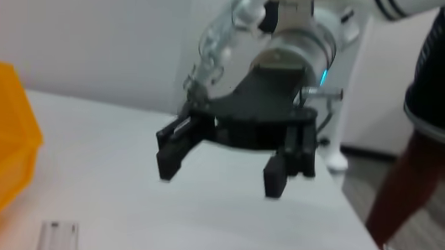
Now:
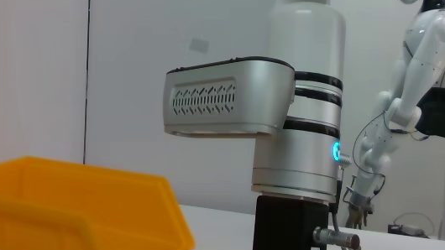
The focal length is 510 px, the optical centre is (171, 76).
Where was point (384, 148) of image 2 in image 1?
[227, 42]
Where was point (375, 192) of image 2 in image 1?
[213, 82]
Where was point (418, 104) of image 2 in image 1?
[264, 4]
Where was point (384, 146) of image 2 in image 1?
[228, 40]
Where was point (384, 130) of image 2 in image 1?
[231, 26]
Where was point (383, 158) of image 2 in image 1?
[224, 52]
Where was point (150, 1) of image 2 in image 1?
out of view
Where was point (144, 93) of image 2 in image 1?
out of view
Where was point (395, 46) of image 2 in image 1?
out of view
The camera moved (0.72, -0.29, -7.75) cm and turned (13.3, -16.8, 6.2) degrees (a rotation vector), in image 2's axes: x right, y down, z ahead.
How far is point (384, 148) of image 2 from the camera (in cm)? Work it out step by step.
In image 1: (227, 42)
Lens distortion: small
Without the rotation = (227, 42) rotated by (-13.3, 16.8, -6.2) degrees = (392, 149)
Shift in x = 392 - 384 = 8 px, too small to triangulate
Depth ~ 179.0 cm
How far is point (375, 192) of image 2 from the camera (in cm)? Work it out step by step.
In image 1: (213, 82)
Lens distortion: small
Without the rotation = (213, 82) rotated by (-13.3, 16.8, -6.2) degrees = (384, 195)
Shift in x = 384 - 375 = 9 px, too small to triangulate
Depth ~ 189.7 cm
